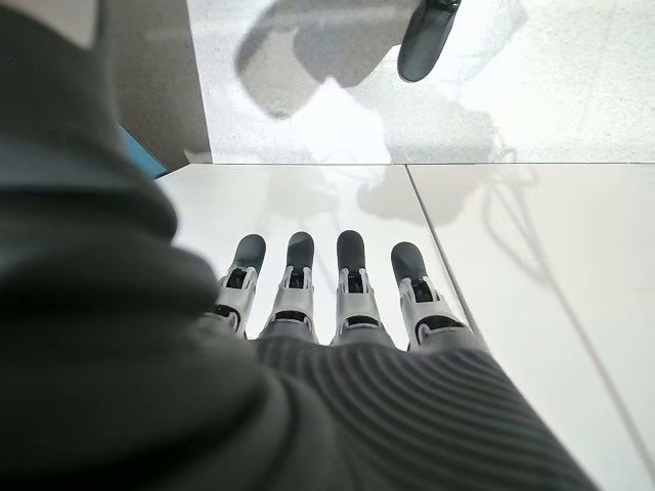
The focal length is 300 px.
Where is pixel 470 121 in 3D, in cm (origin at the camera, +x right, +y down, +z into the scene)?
(29.4, -22.1, 53.2)

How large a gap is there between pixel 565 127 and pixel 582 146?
4.7 centimetres

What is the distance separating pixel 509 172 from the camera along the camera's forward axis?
1.426ft

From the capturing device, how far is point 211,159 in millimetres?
621

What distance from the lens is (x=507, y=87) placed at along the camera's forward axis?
502mm

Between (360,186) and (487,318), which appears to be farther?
(360,186)

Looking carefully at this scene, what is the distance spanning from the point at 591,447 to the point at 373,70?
55.7 centimetres

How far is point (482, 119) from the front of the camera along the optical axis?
20.75 inches

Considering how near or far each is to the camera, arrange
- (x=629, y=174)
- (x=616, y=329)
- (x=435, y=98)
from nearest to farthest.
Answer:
(x=616, y=329)
(x=629, y=174)
(x=435, y=98)

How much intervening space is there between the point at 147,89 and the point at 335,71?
0.359 m

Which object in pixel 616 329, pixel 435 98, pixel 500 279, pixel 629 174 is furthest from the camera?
pixel 435 98

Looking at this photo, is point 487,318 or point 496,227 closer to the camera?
point 487,318

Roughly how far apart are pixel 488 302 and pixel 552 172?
0.337m

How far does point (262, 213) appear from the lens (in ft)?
1.178

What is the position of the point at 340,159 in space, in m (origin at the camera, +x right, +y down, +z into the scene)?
(0.077, -0.173, 0.595)

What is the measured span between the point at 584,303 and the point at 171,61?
2.210 feet

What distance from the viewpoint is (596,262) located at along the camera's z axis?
0.239 m

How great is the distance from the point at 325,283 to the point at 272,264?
2.15 inches

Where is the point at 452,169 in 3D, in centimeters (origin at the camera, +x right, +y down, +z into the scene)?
(23.0, -11.9, 46.3)

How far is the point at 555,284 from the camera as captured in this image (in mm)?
220

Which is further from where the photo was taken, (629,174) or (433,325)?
(629,174)

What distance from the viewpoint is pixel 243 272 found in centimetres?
12.0

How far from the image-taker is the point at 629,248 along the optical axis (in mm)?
254
